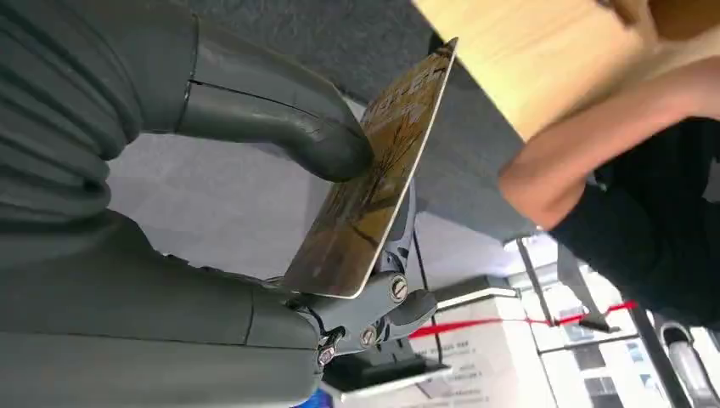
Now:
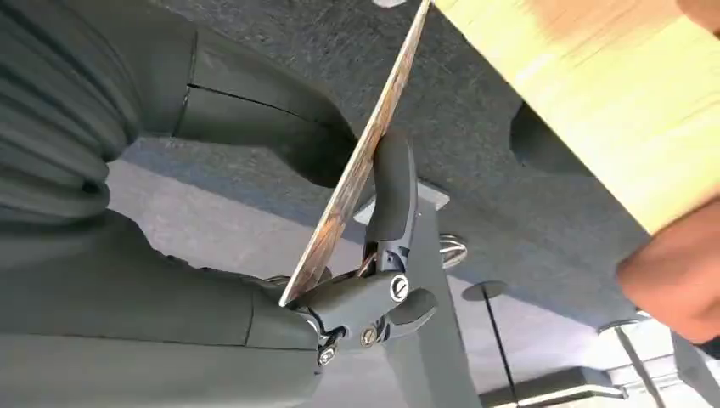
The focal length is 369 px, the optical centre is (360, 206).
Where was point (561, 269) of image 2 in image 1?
[476, 189]
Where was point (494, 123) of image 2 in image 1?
[422, 42]
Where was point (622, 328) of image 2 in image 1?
[523, 241]
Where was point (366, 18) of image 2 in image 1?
out of view
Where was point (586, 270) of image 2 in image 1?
[497, 190]
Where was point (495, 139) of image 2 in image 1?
[422, 59]
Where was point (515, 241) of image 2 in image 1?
[437, 162]
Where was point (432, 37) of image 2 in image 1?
out of view
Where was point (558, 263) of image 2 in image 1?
[473, 184]
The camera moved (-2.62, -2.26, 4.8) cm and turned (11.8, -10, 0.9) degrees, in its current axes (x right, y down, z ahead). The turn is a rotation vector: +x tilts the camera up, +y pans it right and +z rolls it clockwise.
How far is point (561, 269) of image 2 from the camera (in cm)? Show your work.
Match in image 1: (476, 189)
Lens distortion: small
With the camera's turn undone = (476, 189) rotated by (-11.8, 10, -0.9) degrees = (554, 265)
Parallax in x = 554 - 561 = -7 px, too small to triangulate
Depth by eye ≈ 223.5 cm
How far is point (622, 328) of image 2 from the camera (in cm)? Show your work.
Match in image 1: (523, 241)
Lens distortion: small
With the camera's turn undone = (523, 241) rotated by (-11.8, 10, -0.9) degrees = (619, 325)
Parallax in x = 619 - 622 = -3 px, too small to triangulate
Depth by eye ≈ 327.5 cm
